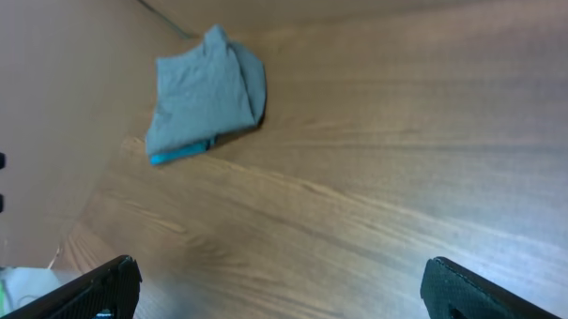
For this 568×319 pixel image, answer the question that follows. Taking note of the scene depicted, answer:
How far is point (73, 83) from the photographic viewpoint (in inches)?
32.65

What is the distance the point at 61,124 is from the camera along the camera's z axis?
82.0 centimetres

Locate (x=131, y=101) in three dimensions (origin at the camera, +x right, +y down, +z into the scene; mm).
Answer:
(-481, -182, 953)

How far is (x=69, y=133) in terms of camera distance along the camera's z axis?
2.749 ft

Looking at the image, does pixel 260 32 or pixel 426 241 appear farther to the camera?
pixel 260 32

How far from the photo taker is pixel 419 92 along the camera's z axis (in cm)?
48.8

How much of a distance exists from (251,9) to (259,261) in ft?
1.967

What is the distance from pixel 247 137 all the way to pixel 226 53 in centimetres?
19.1

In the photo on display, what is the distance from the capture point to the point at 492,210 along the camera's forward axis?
14.48 inches

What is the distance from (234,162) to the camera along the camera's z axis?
0.638m

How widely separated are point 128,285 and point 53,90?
0.933 metres

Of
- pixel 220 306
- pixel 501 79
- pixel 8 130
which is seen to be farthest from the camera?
pixel 8 130

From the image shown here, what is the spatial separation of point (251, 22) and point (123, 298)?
0.822m

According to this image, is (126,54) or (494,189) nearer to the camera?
(494,189)

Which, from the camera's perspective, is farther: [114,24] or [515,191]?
[114,24]

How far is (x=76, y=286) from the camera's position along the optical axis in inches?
2.72

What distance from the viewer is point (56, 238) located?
84.9 cm

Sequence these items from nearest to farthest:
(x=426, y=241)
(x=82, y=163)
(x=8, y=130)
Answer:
(x=426, y=241), (x=8, y=130), (x=82, y=163)

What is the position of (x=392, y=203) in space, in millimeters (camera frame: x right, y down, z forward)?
(155, 62, 434)

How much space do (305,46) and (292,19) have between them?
0.098 metres

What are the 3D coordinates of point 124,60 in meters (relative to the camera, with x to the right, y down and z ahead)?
(-0.487, -0.302, 0.920)

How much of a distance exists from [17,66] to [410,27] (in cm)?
90.0

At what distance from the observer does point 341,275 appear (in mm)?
427
